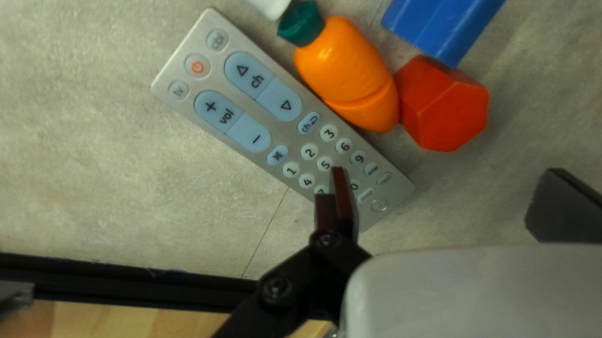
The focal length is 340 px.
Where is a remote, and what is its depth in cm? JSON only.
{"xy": [241, 119], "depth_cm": 16.2}
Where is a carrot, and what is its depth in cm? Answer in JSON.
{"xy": [348, 72], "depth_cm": 14.5}
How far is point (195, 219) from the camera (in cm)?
22.2
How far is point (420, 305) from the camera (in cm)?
6.9
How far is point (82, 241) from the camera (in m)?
0.215
